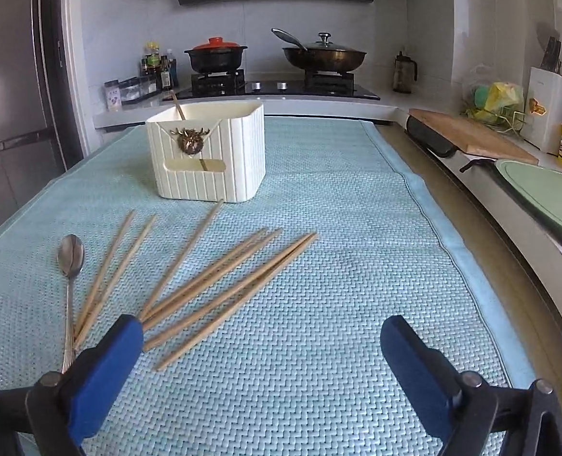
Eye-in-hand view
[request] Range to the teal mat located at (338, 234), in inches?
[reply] 14.4 inches
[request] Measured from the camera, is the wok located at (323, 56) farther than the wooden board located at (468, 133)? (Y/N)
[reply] Y
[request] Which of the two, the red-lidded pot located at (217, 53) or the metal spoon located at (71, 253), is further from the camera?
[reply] the red-lidded pot
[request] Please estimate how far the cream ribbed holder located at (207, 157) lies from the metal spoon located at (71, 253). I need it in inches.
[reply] 8.7 inches
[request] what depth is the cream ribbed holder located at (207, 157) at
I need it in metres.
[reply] 0.390 metres
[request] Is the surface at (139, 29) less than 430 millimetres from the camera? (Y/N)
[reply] N
